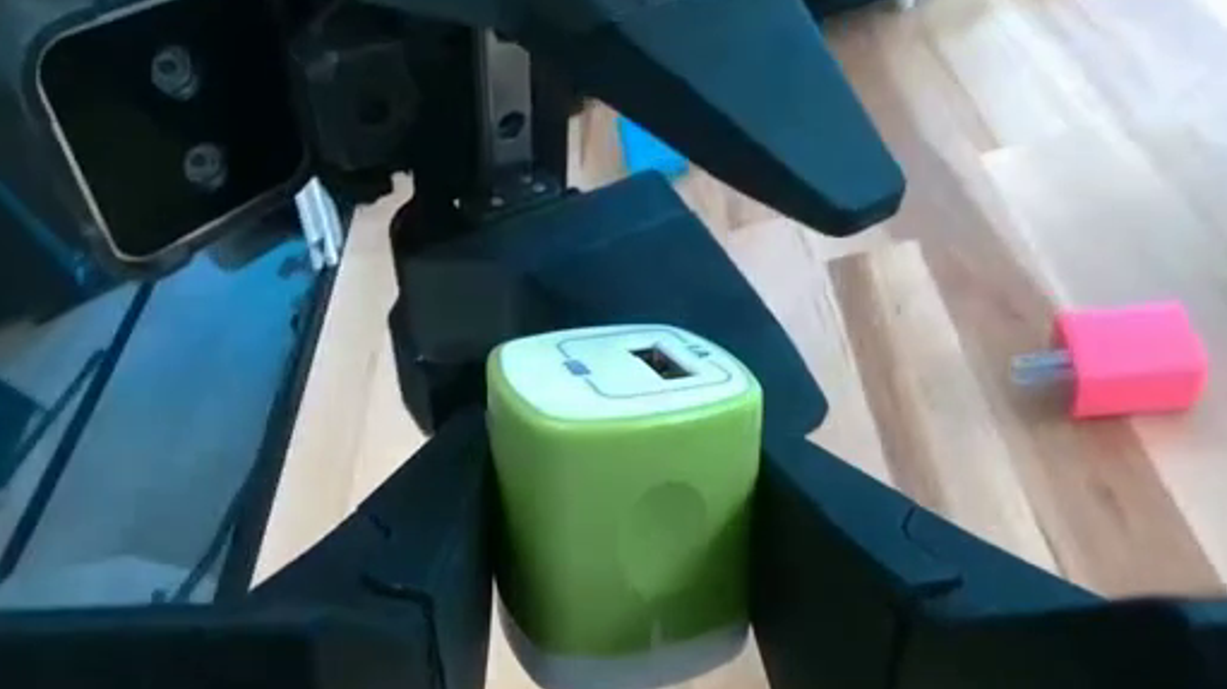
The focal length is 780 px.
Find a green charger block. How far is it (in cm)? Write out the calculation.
Location: (623, 402)
Opposite edges: (505, 512), (747, 512)
Apparent size = 747 - 505 = 242 px
Actual size ~ 2.6 cm
Distance from the camera = focal length * actual size / apparent size = 780 * 2.6 / 242 = 8.4 cm
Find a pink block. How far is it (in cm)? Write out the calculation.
Location: (1136, 344)
Opposite edges: (1126, 308), (1137, 411)
Apparent size = sqrt((1137 - 1126)**2 + (411 - 308)**2) = 104 px
Actual size ~ 3.8 cm
Distance from the camera = focal length * actual size / apparent size = 780 * 3.8 / 104 = 28.5 cm
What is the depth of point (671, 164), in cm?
48.1
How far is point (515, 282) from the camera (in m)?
0.135
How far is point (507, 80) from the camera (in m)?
0.138
